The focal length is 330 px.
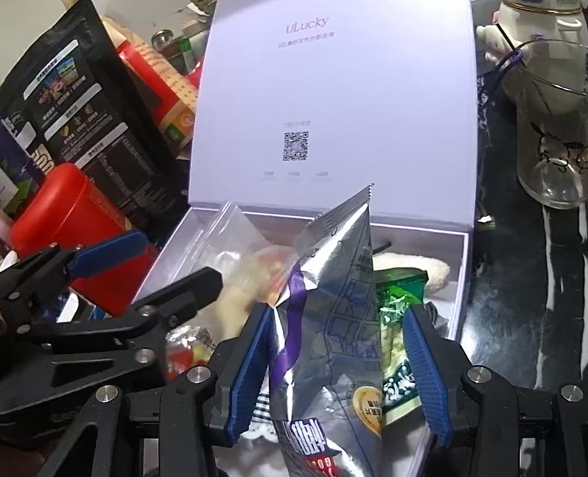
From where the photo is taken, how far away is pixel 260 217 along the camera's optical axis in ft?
0.754

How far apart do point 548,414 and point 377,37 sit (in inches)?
8.04

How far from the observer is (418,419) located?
0.154 metres

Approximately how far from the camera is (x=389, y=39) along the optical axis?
6.41 inches

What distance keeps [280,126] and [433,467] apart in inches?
9.19

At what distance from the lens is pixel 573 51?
163mm

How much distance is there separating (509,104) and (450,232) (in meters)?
0.235

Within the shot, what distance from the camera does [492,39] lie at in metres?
0.218

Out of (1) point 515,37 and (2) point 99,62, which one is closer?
(1) point 515,37

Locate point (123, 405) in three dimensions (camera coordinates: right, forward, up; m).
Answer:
(-0.047, 0.070, -0.044)

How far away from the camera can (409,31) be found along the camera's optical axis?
0.155 m

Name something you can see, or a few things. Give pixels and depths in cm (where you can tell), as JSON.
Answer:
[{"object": "open lavender box", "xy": [446, 282]}, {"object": "silver snack pouch", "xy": [333, 340], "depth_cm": 11.1}]

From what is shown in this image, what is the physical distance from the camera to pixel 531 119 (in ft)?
0.514

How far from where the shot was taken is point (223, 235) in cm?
21.5

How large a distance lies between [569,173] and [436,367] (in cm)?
18.2

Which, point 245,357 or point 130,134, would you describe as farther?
point 130,134

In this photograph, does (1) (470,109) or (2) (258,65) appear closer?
(1) (470,109)

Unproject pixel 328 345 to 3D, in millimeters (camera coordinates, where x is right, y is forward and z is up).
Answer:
(11, 110, -38)
